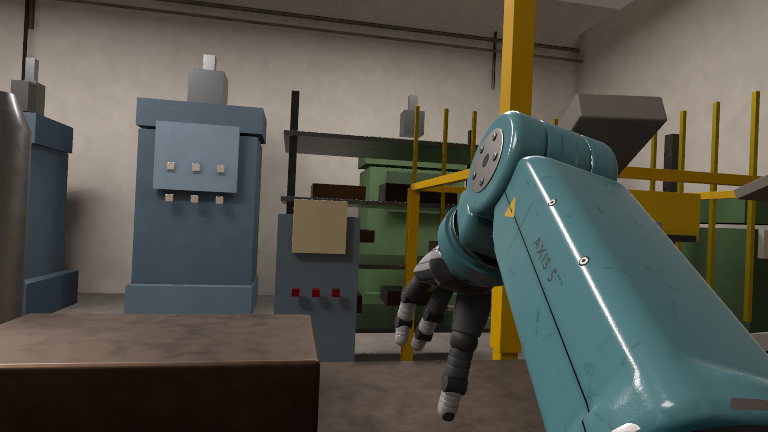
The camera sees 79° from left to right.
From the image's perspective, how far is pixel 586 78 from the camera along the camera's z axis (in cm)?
862.9

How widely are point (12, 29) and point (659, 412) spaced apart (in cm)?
945.3

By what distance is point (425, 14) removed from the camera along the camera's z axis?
27.373 ft

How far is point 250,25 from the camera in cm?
777.0

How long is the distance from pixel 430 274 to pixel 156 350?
844 mm

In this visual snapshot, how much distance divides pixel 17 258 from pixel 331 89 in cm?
681.9

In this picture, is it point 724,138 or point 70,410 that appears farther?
point 724,138

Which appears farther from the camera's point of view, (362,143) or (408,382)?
(362,143)

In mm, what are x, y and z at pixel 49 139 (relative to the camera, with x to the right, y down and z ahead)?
(-4110, -940, 5777)

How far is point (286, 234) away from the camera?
3.111 m

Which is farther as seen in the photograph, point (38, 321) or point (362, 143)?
point (362, 143)

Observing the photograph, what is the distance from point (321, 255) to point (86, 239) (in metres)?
5.905

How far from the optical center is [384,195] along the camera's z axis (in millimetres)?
4374

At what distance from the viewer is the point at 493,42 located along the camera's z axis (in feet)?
28.101

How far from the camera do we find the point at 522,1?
2001mm

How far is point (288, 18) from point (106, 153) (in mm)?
3639

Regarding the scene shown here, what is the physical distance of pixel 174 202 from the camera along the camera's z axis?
5.982 meters

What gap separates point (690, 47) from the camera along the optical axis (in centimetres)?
636.2

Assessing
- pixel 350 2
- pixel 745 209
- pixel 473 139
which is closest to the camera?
pixel 473 139

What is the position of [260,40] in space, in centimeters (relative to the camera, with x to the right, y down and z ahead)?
(-204.9, -291.2, 780.1)

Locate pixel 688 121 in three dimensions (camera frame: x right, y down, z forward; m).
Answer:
(4.107, -1.274, 6.340)

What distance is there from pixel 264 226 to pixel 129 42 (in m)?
3.571

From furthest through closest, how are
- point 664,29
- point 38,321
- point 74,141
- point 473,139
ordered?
point 74,141
point 664,29
point 473,139
point 38,321
